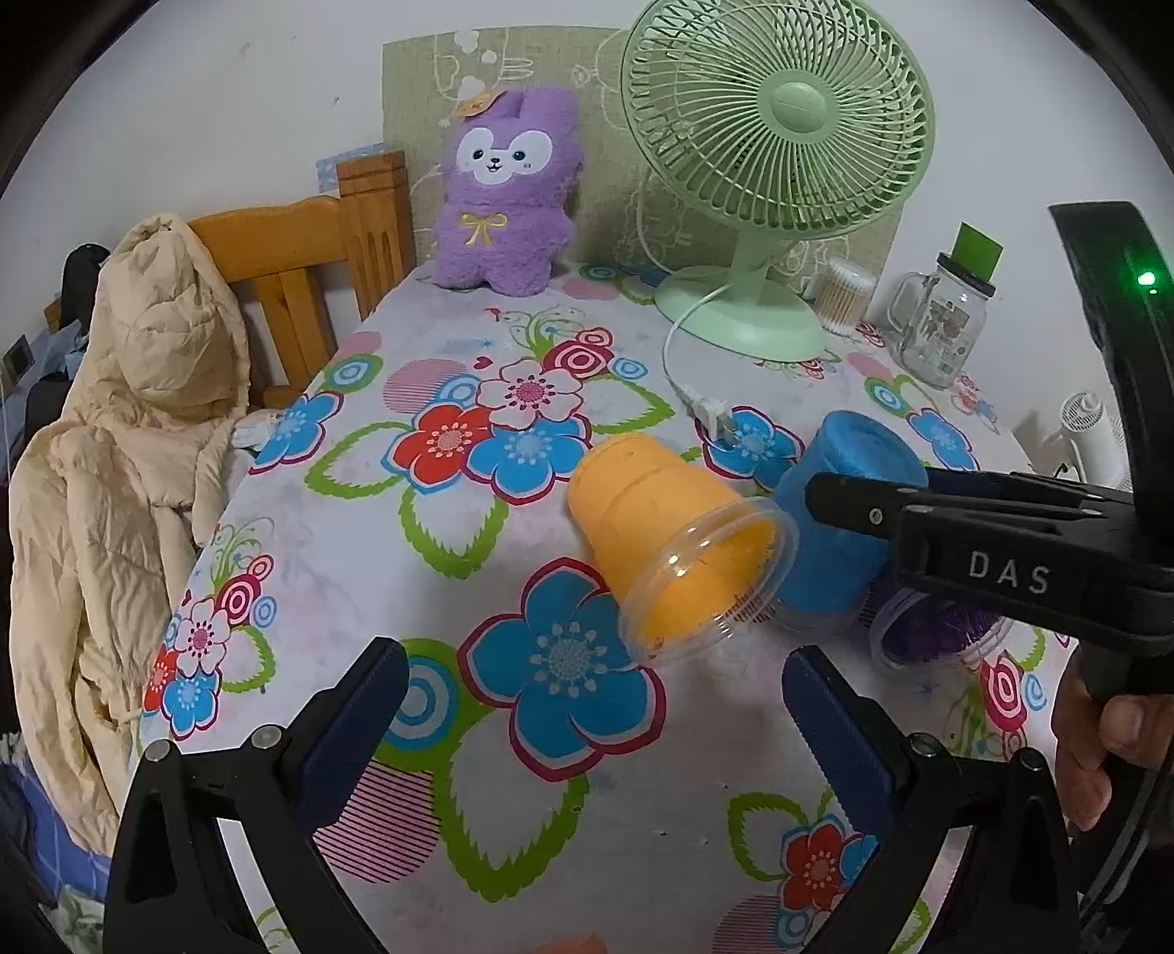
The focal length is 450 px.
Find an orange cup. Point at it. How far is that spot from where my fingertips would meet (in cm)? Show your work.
Where the fingertips would meet: pixel (590, 629), depth: about 13.1 cm
Orange cup: pixel (695, 544), depth: about 13.7 cm
Forward = object depth - fingertip depth = 13.7 - 13.1 = 0.6 cm
Right of the fingertips: about 3.2 cm
Down from the fingertips: about -2.5 cm
Distance = sqrt(forward^2 + right^2 + down^2) = sqrt(0.6^2 + 3.2^2 + (-2.5)^2) = 4.1 cm
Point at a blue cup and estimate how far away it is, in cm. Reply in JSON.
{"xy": [829, 577], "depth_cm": 16.9}
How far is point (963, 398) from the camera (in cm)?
38.0
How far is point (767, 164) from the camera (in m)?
0.21
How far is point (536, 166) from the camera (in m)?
0.31
